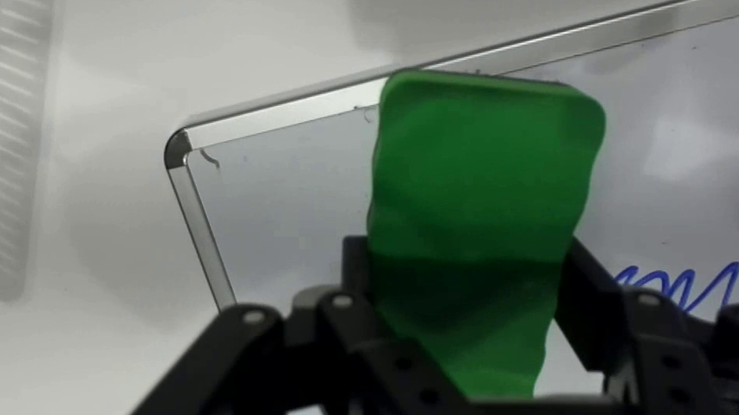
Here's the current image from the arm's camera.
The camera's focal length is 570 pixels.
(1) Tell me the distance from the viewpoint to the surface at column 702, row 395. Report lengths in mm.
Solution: 90 mm.
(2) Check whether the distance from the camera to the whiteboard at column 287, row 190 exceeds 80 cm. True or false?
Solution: False.
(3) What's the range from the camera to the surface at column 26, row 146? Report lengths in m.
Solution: 0.335 m.
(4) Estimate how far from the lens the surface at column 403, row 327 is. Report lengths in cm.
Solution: 15.4 cm.
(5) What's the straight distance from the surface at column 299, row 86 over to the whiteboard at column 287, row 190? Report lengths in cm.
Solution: 5.8 cm.
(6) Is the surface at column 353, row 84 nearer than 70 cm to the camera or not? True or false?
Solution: True.
